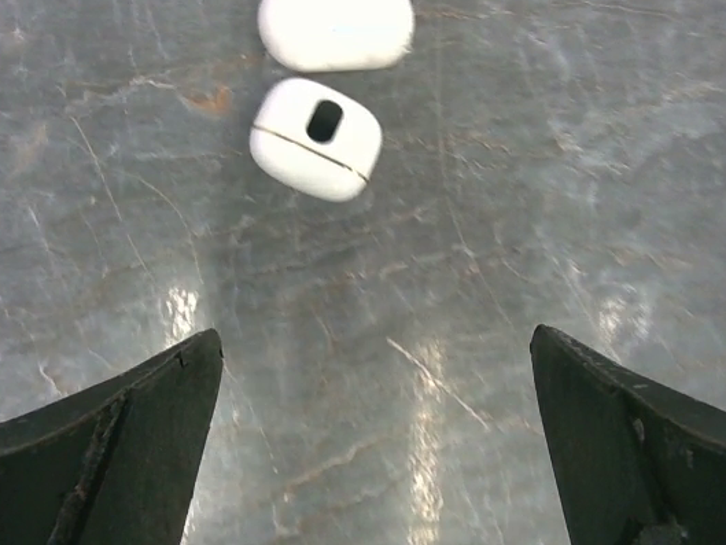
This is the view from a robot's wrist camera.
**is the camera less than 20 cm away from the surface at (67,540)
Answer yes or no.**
Yes

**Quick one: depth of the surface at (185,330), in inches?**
About 9.5 in

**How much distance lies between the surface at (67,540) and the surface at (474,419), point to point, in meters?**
About 0.212 m

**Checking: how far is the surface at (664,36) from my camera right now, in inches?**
About 10.9 in

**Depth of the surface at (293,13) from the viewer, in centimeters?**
About 22.2 cm

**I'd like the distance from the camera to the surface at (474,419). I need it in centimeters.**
About 26.4 cm

